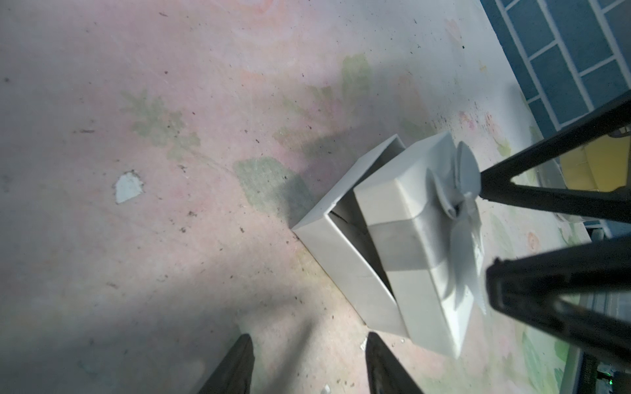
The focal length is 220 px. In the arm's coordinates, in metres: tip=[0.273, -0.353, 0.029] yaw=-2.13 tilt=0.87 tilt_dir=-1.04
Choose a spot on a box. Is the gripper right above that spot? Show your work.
Box: pixel (392, 259)
Spot straight below the gripper: (296, 330)
Gap right in the picture ≈ 0.024 m
Gap up in the picture ≈ 0.029 m
Picture right, in the arm's axes = (cos(yaw), sin(yaw)) = (cos(-2.13), sin(-2.13)) = (-0.531, -0.848)
Picture up, in the arm's axes = (-sin(yaw), cos(yaw)) = (0.848, -0.531)
Move = gap right · picture right + gap up · picture up = 0.024 · (-0.531, -0.848) + 0.029 · (0.848, -0.531) = (0.012, -0.036) m
Goal = tip + move = (0.273, -0.353) + (0.012, -0.036) = (0.285, -0.389) m
Distance to move = √(0.012² + (-0.036)²) = 0.038 m
Lined up (within 0.02 m)? 0.038 ≥ 0.02, so no
